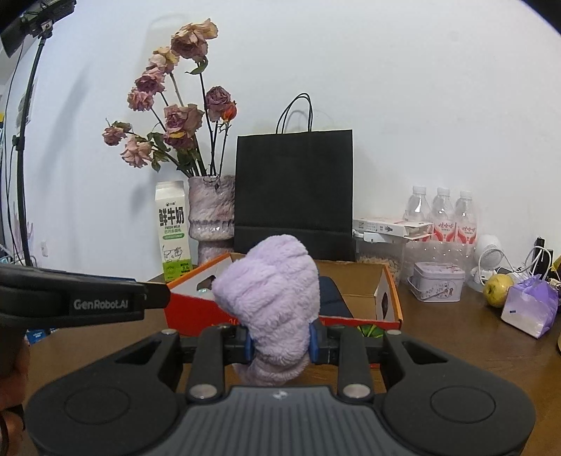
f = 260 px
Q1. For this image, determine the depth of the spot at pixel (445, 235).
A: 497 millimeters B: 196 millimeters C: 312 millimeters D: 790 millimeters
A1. A: 497 millimeters

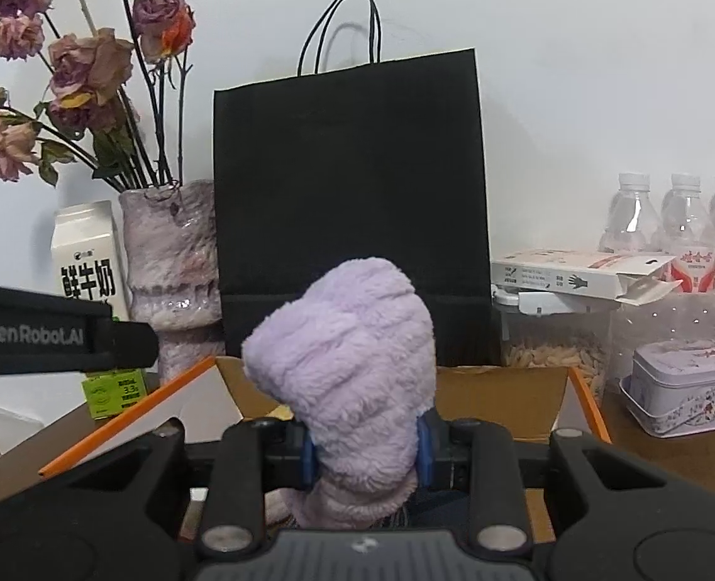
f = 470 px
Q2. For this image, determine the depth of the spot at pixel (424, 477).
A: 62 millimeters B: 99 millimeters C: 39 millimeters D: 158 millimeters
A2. B: 99 millimeters

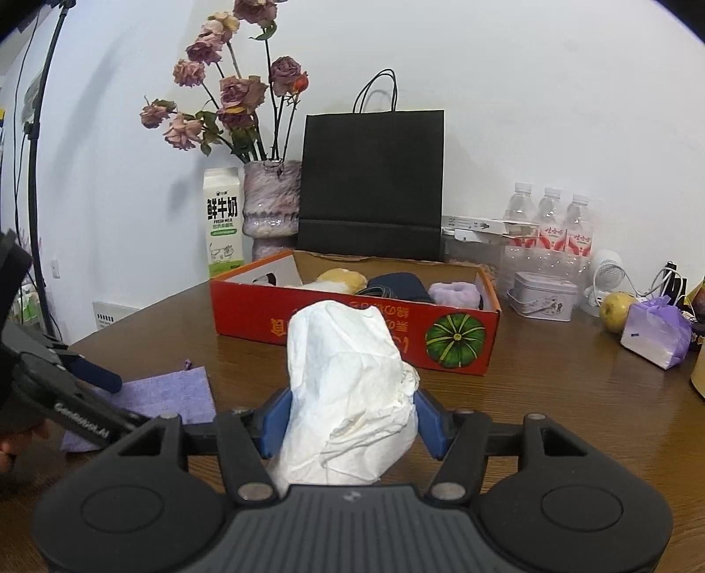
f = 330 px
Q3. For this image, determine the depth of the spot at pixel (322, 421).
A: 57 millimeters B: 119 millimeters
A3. B: 119 millimeters

